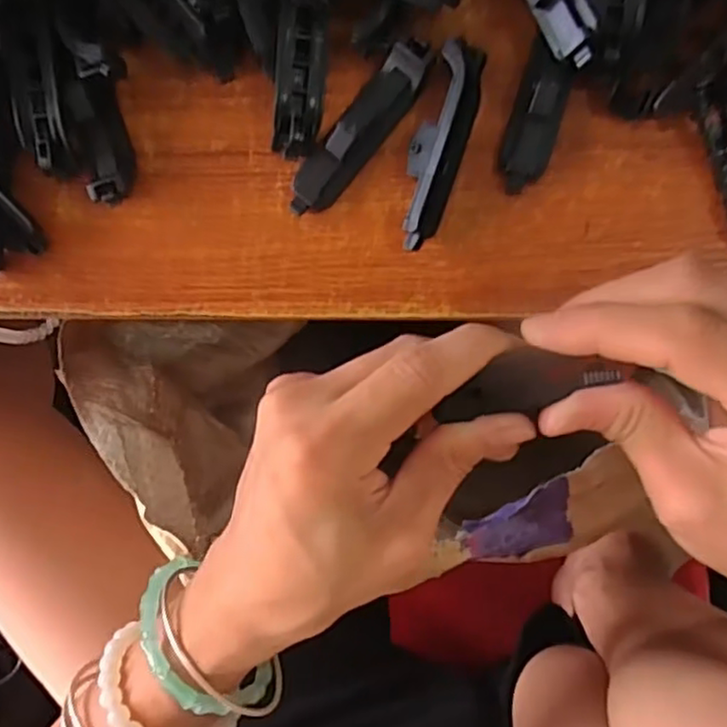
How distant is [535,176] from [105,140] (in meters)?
0.17

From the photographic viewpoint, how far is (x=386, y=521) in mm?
199

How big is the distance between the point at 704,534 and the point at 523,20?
0.19m

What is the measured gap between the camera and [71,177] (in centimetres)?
26.8

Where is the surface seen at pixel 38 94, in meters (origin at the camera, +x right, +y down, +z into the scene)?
(-0.123, -0.102, 0.253)

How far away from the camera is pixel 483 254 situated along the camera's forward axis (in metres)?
0.26

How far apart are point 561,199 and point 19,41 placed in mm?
211

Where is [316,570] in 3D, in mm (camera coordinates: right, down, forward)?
(-14, 60, 192)

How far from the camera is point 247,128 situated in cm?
26.4

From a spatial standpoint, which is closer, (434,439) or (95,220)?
(434,439)

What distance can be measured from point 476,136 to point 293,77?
72 mm

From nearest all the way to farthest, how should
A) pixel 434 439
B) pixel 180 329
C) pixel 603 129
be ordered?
pixel 434 439, pixel 603 129, pixel 180 329

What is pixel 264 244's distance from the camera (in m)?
0.27

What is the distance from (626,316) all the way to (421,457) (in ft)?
0.23

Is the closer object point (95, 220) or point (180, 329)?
point (95, 220)

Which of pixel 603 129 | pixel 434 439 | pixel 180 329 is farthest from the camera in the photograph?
pixel 180 329

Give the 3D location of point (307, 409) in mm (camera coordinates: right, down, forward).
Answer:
(-16, 13, 189)

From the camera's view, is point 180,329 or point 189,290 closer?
point 189,290

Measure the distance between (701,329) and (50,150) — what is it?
23.2cm

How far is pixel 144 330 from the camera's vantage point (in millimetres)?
377

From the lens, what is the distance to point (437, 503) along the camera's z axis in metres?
0.20

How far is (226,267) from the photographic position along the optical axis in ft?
0.88

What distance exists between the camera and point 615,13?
233mm
